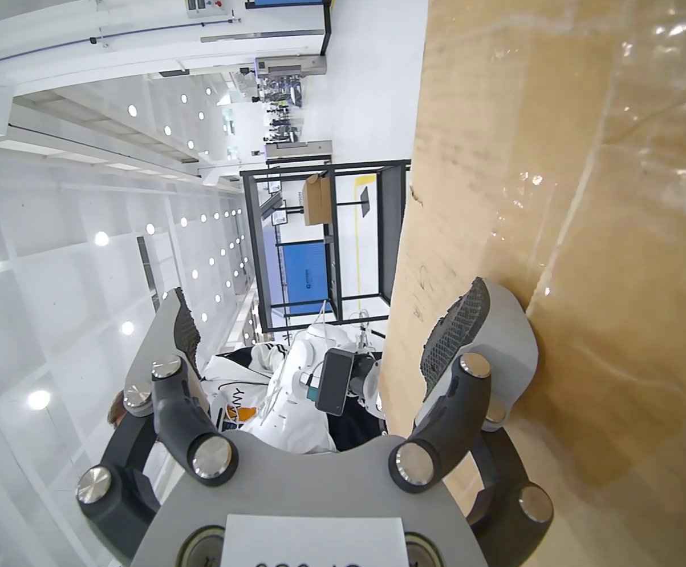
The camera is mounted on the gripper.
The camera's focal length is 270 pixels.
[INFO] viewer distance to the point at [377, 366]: 0.358 m
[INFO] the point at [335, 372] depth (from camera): 0.293 m
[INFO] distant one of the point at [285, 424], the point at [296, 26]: the point at [296, 26]
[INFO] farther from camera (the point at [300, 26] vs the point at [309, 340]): the point at [300, 26]
